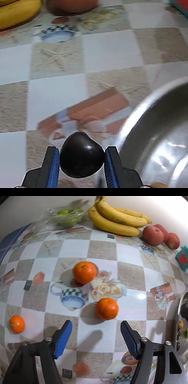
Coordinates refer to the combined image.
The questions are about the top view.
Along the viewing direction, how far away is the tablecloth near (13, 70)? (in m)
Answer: Its depth is about 0.250 m.
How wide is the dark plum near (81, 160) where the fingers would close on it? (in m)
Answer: That'd be about 0.026 m.
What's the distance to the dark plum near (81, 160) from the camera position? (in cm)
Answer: That's 11.8 cm.
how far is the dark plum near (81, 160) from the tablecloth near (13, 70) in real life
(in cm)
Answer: About 17.2 cm.
